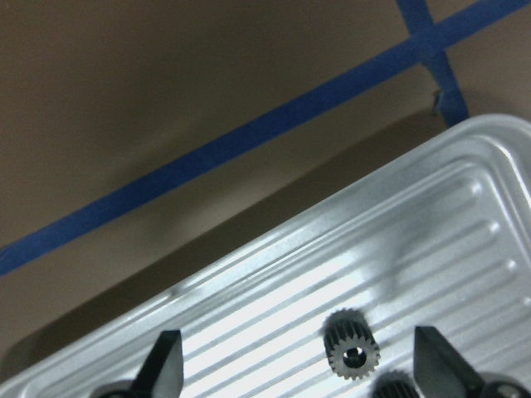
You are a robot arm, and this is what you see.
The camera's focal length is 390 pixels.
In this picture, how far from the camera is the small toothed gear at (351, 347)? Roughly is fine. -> 16 centimetres
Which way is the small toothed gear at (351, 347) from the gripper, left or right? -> Right
